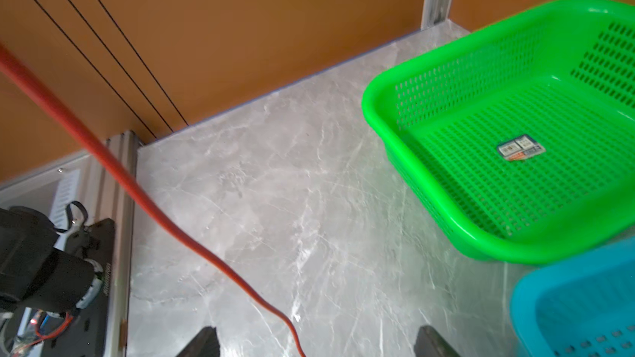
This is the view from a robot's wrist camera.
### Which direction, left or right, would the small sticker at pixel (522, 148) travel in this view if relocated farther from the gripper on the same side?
Right

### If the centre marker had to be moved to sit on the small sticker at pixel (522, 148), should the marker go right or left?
Right

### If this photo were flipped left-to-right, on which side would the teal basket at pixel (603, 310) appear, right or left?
Left

